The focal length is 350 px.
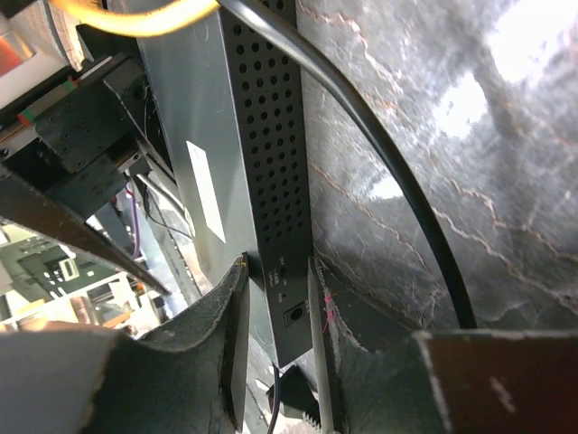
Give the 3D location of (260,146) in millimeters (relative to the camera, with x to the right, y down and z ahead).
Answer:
(-9, -23, 114)

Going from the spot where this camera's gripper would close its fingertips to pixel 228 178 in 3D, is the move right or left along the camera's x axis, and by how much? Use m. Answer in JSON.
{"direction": "left", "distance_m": 0.020}

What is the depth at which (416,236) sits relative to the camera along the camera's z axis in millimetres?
97

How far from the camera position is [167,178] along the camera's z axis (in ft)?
0.758

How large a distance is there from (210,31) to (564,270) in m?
0.102

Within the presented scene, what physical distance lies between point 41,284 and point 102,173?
11.184 ft

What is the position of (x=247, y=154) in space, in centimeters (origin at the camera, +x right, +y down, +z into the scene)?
(-1.3, -2.0, 11.3)

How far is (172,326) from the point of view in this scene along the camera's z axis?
0.080 meters

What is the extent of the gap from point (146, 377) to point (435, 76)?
7.7 cm

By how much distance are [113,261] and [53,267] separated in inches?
136.09

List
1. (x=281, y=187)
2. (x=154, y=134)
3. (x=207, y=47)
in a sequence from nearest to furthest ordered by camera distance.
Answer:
(x=207, y=47) < (x=281, y=187) < (x=154, y=134)

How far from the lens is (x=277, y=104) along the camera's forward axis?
0.112 metres

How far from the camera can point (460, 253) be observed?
8.6 cm

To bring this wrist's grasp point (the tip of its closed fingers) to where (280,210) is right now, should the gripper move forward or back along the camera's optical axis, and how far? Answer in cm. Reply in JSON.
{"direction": "back", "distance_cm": 1.8}

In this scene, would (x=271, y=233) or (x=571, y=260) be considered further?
(x=271, y=233)

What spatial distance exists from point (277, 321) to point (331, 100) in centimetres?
9.7

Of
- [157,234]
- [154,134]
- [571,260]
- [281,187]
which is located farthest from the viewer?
[157,234]

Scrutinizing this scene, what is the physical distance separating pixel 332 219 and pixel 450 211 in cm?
5.0

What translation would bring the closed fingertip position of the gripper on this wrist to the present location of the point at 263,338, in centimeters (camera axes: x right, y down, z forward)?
(-1.0, 3.8, 2.3)

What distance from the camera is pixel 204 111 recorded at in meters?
0.125

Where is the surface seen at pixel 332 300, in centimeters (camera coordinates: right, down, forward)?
(1.3, 2.3, 9.8)

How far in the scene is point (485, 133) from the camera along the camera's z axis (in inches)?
2.76

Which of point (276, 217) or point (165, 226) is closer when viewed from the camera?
point (276, 217)

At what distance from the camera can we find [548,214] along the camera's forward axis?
0.066 meters

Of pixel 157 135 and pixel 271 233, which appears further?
pixel 157 135

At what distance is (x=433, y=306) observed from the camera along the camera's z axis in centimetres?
10.1

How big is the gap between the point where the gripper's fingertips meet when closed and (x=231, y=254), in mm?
27
